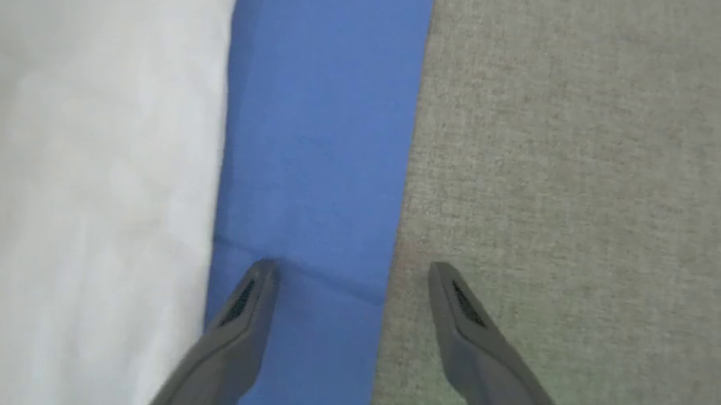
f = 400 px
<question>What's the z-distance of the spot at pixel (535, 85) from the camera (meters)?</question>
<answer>0.143</answer>
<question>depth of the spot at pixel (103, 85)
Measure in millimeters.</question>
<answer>117</answer>
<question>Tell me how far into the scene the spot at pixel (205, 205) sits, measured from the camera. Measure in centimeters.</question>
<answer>11.2</answer>
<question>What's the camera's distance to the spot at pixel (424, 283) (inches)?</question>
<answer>4.7</answer>
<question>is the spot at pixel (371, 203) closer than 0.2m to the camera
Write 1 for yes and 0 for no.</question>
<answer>1</answer>
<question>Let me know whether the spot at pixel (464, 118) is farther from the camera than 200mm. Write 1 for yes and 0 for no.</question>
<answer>0</answer>
